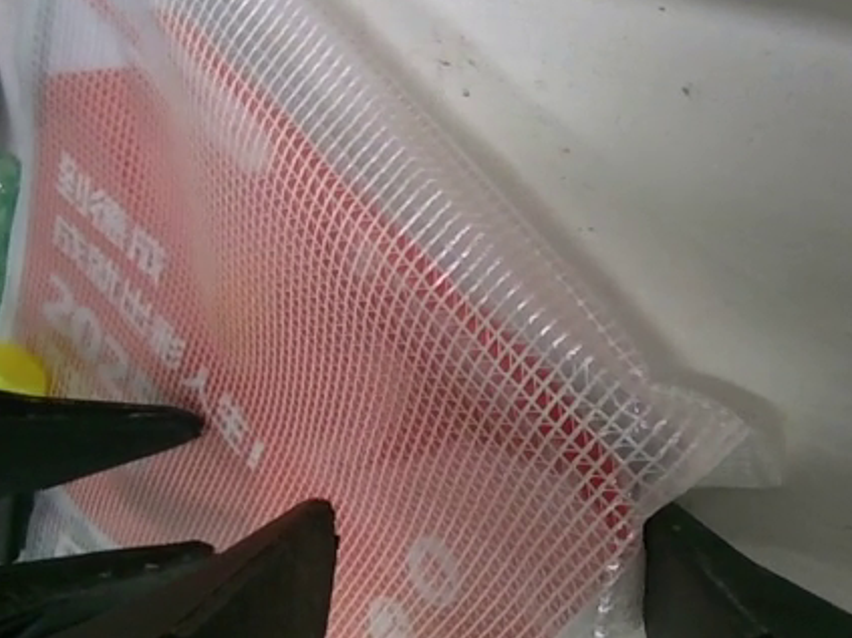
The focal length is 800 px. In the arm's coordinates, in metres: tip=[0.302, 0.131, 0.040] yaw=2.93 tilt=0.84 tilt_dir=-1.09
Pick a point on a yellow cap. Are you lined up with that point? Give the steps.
Yellow cap: pixel (7, 365)
Spot straight below the gripper: (511, 499)
Error right in the picture ≈ -0.203 m
Error up in the picture ≈ 0.006 m
Picture right, in the arm's axes = (cos(yaw), sin(yaw)) = (cos(2.93), sin(2.93)) = (-0.978, 0.210)
Picture up, in the arm's axes = (-sin(yaw), cos(yaw)) = (-0.210, -0.978)
Move = error right × picture right + error up × picture up = -0.203 × (-0.978, 0.210) + 0.006 × (-0.210, -0.978) = (0.197, -0.048) m
Target = tip + move = (0.302, 0.131) + (0.197, -0.048) = (0.499, 0.083) m
Length of the move = √(0.197² + (-0.048)²) = 0.203 m
Lined up (within 0.02 m)? 0.203 ≥ 0.02, so no
